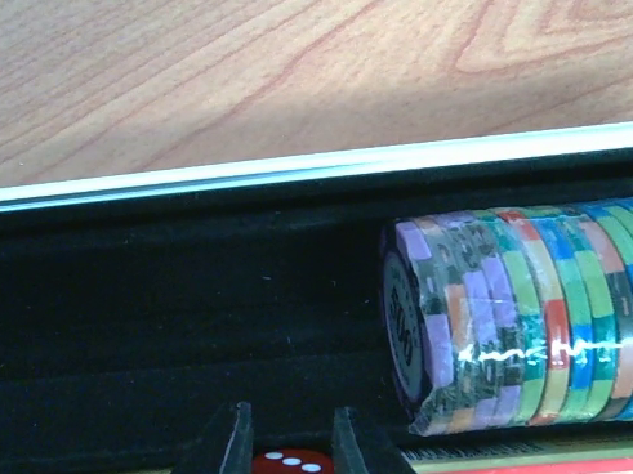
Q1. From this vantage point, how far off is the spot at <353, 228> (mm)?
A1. About 100 millimetres.

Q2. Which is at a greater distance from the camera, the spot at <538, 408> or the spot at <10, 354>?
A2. The spot at <10, 354> is further.

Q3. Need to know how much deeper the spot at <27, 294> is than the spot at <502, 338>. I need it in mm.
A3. The gap is 30 millimetres.

